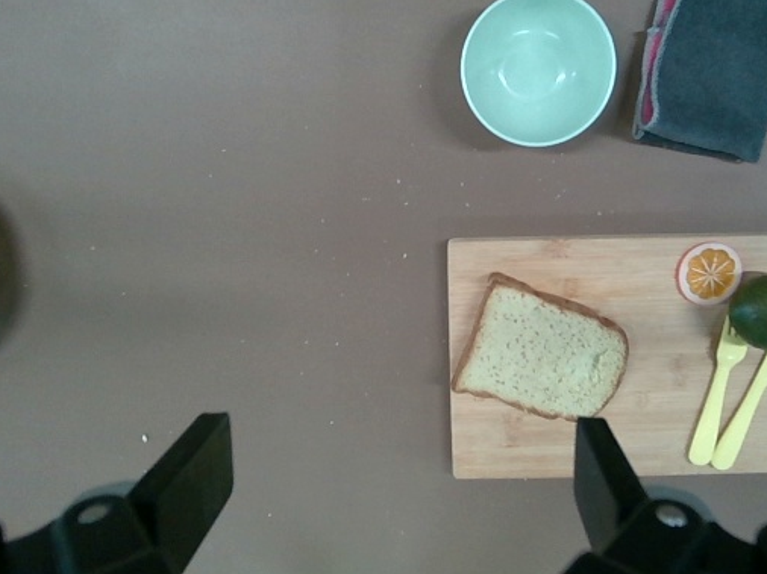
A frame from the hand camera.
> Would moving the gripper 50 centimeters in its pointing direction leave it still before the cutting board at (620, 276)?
no
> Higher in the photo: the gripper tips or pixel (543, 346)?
pixel (543, 346)
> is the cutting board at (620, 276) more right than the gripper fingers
yes
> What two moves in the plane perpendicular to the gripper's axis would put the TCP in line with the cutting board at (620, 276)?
16.9 centimeters to the right, 3.5 centimeters down
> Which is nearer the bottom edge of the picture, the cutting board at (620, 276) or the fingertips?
the fingertips
